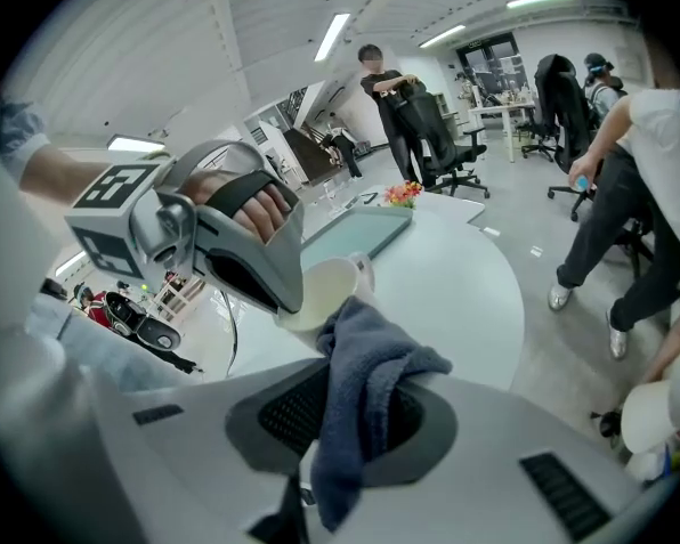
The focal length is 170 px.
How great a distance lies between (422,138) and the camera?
1.142 m

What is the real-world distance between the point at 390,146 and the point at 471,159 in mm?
764

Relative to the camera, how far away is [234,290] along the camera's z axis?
140 mm

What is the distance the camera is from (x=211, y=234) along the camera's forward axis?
95mm

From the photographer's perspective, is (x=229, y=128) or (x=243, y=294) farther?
(x=229, y=128)

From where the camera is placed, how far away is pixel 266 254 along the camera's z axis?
0.107 m

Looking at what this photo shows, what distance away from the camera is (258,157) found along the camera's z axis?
0.130 m

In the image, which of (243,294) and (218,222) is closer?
(218,222)

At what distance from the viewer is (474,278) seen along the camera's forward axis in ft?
0.571

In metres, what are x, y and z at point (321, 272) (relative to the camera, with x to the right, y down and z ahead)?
(-0.018, 0.000, 0.162)

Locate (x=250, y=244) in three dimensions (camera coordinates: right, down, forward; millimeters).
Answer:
(-55, -17, 99)

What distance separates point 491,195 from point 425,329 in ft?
6.182

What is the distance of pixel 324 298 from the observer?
0.159 meters

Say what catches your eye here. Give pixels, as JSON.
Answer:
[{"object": "cluttered desk", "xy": [502, 110]}]

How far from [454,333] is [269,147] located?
20.056ft

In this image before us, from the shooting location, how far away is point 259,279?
0.397 ft

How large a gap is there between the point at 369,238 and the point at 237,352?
0.341 m

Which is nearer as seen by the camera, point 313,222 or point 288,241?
point 288,241
